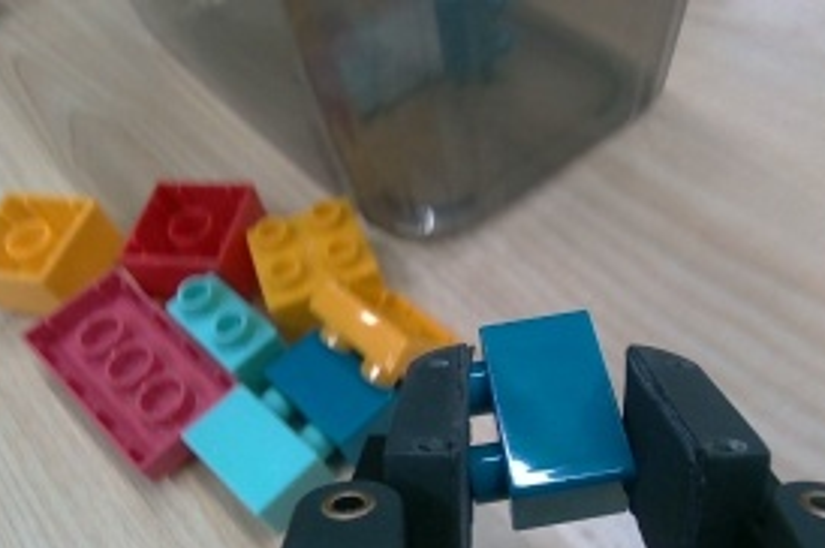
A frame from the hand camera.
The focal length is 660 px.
- what depth is the small teal plastic building brick at pixel [212, 311] at
(Unit: centimeters) Round it.
- About 17 cm.
- Width across the blue brick at pixel [570, 459], please. (Unit: centimeters) Round it.
- About 2 cm.
- Which is the more distant of the teal toy brick at pixel [263, 459] and the blue brick at pixel [570, 459]?
- The teal toy brick.
- Report the point-to-point distance between the blue brick at pixel [570, 459] and the small teal plastic building brick at pixel [212, 311]. (Unit: centimeters) Round it.
- About 12 cm.
